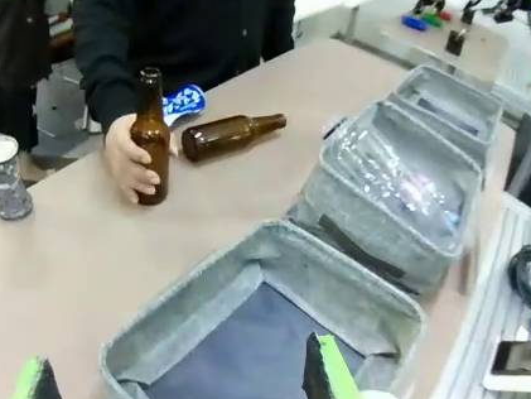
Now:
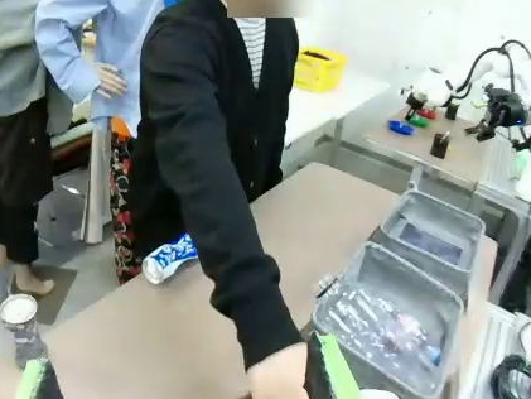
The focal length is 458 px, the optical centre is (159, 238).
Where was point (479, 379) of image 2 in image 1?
[496, 266]
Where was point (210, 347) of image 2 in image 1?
[208, 197]
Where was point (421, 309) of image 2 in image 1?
[438, 175]
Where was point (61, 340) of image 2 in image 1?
[47, 191]
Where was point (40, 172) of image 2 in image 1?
[38, 53]
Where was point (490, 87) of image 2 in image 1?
out of view
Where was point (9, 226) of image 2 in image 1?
[7, 111]
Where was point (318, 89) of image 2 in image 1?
out of view
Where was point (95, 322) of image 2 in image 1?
[84, 173]
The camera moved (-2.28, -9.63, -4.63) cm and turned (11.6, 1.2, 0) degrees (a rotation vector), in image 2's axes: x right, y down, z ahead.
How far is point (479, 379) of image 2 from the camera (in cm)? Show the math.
Match in image 1: (496, 266)
Lens distortion: too large to triangulate
Depth by eye ≈ 78.4 cm
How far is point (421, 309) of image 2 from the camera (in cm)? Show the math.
Match in image 1: (438, 175)
Lens distortion: too large to triangulate
Depth by eye ≈ 73.3 cm
